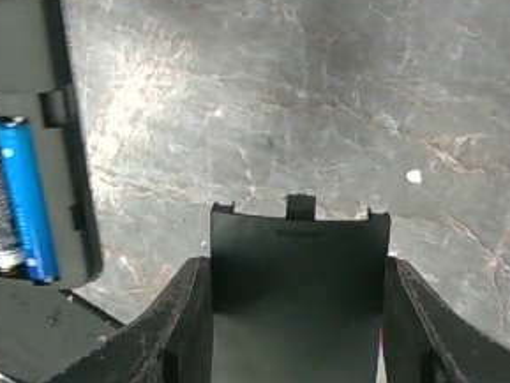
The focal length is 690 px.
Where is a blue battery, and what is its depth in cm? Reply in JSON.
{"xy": [16, 135], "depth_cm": 16.1}
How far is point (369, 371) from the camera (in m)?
0.149
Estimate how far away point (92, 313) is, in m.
0.362
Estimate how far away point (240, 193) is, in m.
0.340
